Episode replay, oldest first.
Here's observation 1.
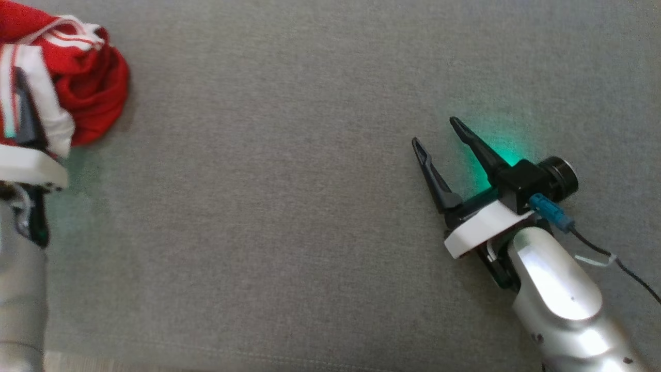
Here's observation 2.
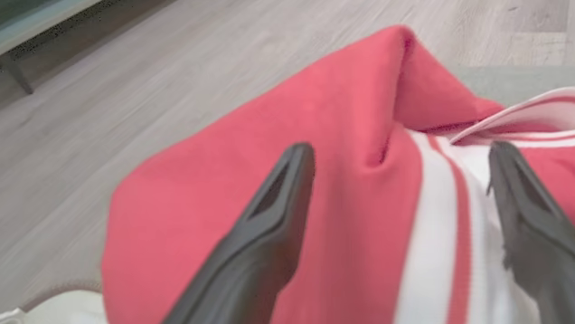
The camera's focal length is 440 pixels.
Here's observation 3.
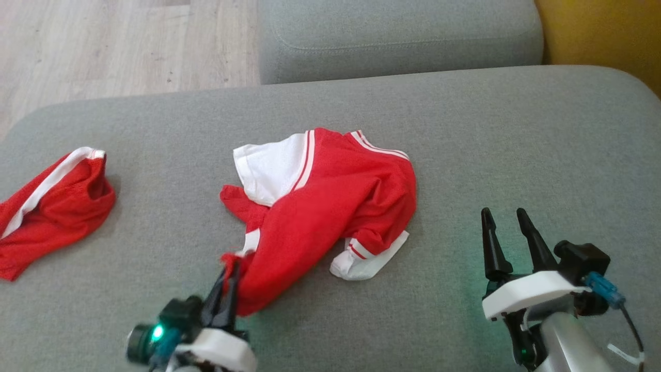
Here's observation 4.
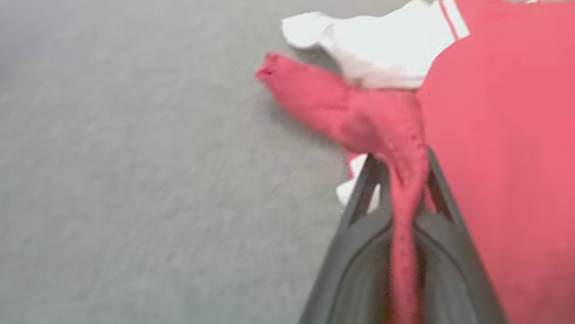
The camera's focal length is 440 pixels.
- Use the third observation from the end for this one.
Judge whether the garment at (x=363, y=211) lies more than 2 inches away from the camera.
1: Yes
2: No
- 1
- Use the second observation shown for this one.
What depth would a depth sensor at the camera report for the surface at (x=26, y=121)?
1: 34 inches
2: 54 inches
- 2
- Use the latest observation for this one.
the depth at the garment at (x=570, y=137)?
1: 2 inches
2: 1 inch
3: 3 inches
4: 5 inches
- 4
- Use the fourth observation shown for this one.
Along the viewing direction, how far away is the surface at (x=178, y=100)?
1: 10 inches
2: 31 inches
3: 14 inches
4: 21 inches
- 1
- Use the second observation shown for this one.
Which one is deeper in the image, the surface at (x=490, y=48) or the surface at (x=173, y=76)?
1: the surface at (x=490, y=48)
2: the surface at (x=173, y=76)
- 2
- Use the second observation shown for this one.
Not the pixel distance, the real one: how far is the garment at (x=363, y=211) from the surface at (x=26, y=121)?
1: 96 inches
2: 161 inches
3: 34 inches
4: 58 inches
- 4
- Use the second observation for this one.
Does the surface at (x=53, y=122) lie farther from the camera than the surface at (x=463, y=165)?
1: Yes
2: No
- 1
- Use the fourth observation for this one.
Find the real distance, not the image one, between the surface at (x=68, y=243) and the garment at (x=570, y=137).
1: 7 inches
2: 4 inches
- 1
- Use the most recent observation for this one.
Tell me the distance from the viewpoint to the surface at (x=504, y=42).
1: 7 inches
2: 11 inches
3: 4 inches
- 1
